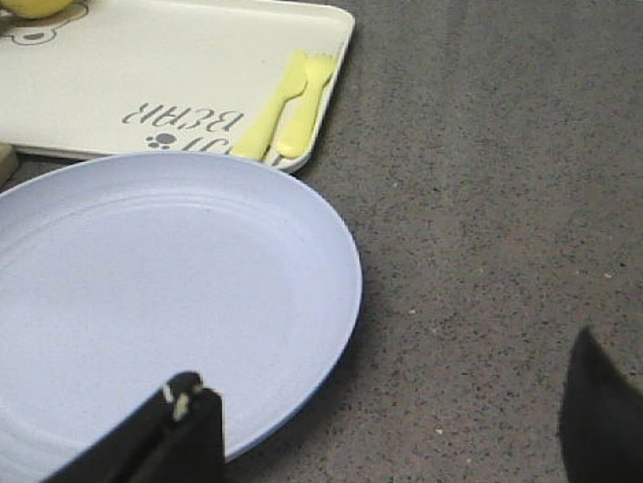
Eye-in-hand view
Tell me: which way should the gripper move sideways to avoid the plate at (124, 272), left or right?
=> right
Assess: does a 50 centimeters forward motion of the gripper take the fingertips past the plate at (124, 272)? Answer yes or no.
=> yes
